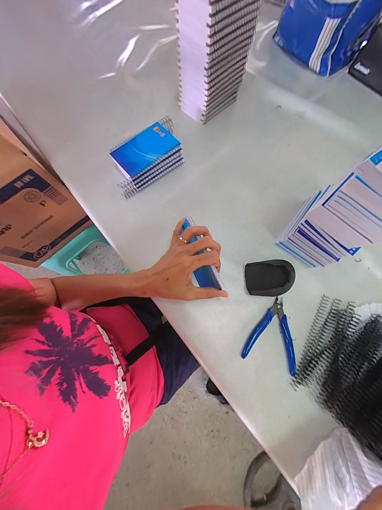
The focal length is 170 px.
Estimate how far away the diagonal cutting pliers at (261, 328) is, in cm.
30.7
